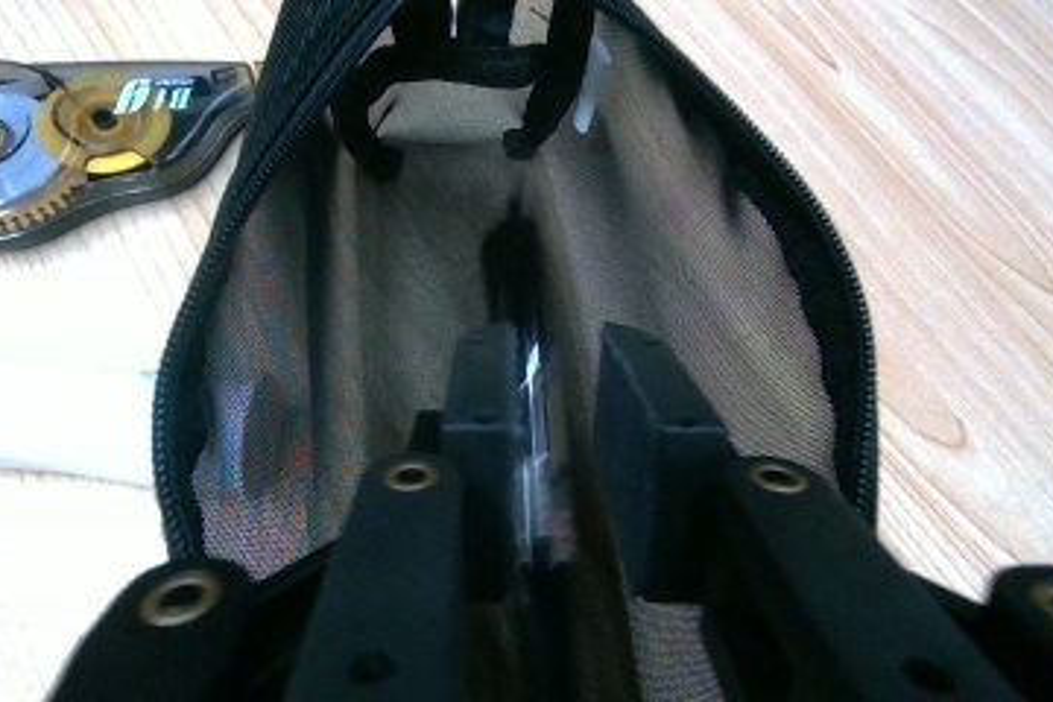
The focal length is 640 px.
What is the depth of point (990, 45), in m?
0.229
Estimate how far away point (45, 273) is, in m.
0.156
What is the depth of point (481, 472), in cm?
7.4
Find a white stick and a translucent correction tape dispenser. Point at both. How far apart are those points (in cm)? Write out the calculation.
White stick: pixel (4, 419), depth: about 14.2 cm
Translucent correction tape dispenser: pixel (33, 138), depth: about 15.4 cm
Gap in the image plane: about 6.8 cm
Depth gap = 15.4 - 14.2 = 1.2 cm
Straight-line distance = sqrt(gap in the image plane^2 + depth gap^2) = sqrt(6.8^2 + 1.2^2) = 6.9 cm
